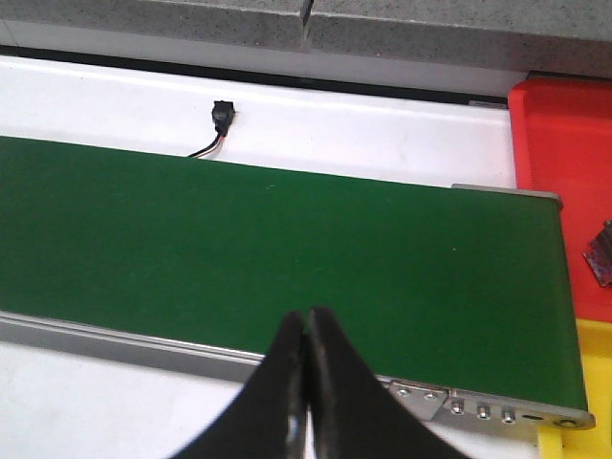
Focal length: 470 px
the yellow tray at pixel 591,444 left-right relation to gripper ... right
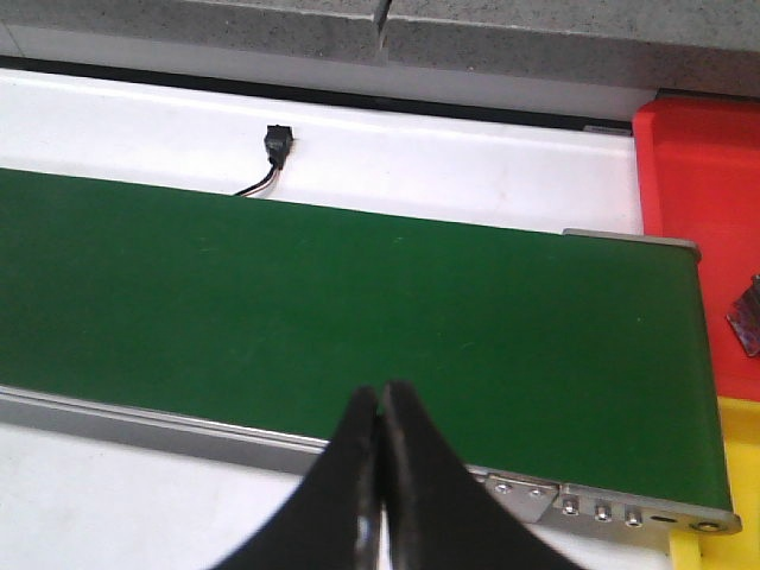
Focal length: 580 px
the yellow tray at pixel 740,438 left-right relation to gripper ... right
